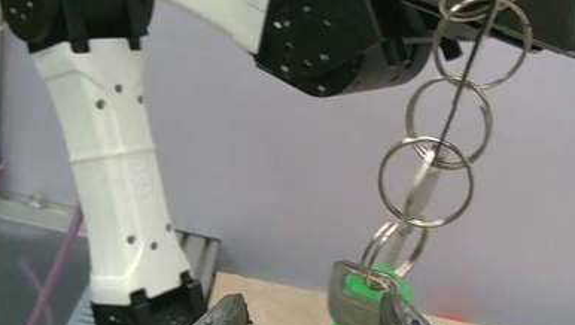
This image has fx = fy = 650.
1. Is the spot at pixel [36, 209] less than 400 mm away from where the picture was taken? Answer yes or no.
No
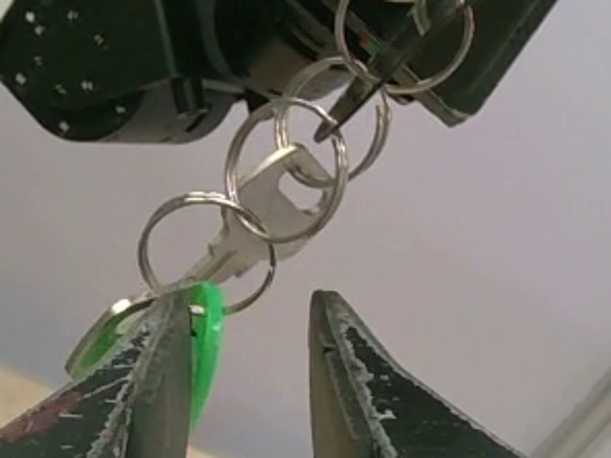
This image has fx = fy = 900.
2. Is the spot at pixel [120, 260] less than 1600 mm away from where the picture was taken? Answer yes or no.
Yes
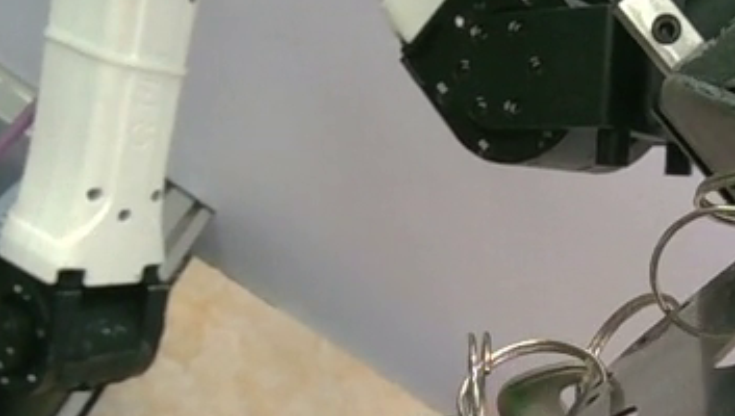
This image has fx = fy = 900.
3. Is the spot at pixel [163, 86] less than 360 mm away from where the picture was taken? Answer yes or no.
No
